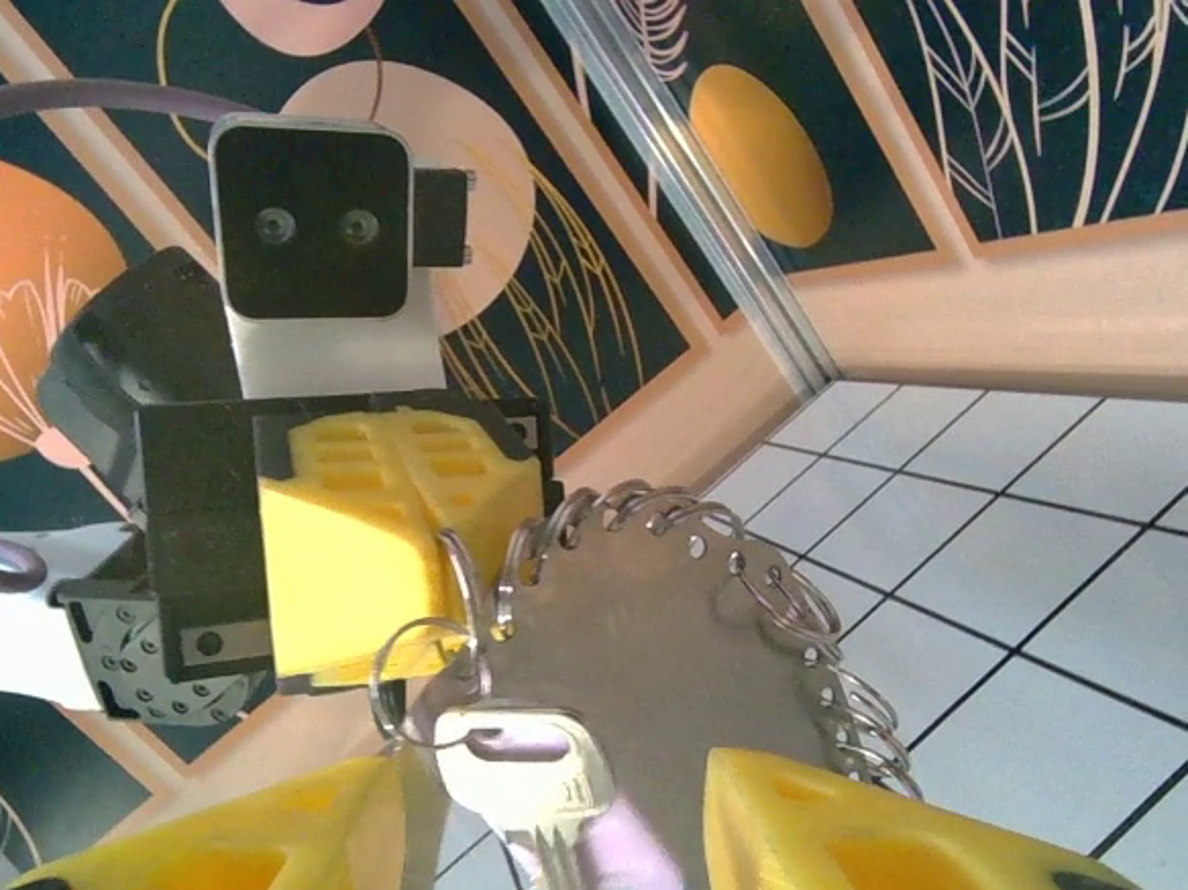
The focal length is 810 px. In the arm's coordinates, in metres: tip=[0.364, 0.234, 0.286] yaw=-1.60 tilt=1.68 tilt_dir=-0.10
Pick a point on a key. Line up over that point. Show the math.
Key: pixel (530, 805)
Where the gripper would land: below the image
Offset right in the image ≈ -0.012 m
Offset up in the image ≈ 0.018 m
Image right, in the arm's axes = (cos(yaw), sin(yaw)) = (cos(-1.60), sin(-1.60)) = (-0.029, -1.000)
Image up, in the arm's axes = (-sin(yaw), cos(yaw)) = (1.000, -0.029)
Move = offset right · image right + offset up · image up = -0.012 · (-0.029, -1.000) + 0.018 · (1.000, -0.029) = (0.018, 0.011) m
Goal = tip + move = (0.364, 0.234) + (0.018, 0.011) = (0.382, 0.245) m
Distance to move = √(0.018² + 0.011²) = 0.021 m
Lined up to begin with (within 0.02 m)? 0.021 ≥ 0.02, so no
